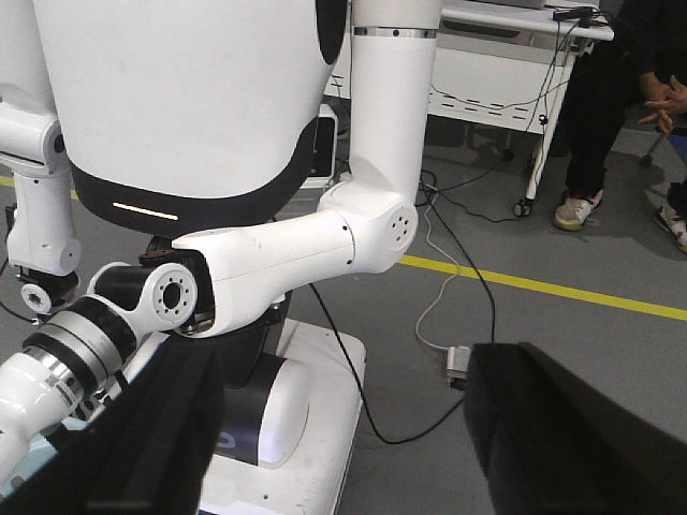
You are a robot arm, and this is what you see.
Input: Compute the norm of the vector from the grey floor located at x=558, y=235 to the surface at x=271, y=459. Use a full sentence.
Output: A string stretched from the grey floor located at x=558, y=235 to the surface at x=271, y=459 would measure 66.0 in.
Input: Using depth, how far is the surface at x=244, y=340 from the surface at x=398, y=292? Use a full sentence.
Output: The straight-line distance between the surface at x=244, y=340 and the surface at x=398, y=292 is 36.5 in.
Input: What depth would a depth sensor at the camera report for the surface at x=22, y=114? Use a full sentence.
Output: In camera coordinates, the surface at x=22, y=114 has a depth of 26.6 in.
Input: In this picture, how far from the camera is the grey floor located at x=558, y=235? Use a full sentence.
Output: The range from the camera to the grey floor located at x=558, y=235 is 85.5 in.
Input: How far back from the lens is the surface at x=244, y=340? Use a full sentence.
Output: In this image, the depth of the surface at x=244, y=340 is roughly 36.5 in.
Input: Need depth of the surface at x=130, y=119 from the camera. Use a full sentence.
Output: From the lens, the surface at x=130, y=119 is about 20.4 in away.
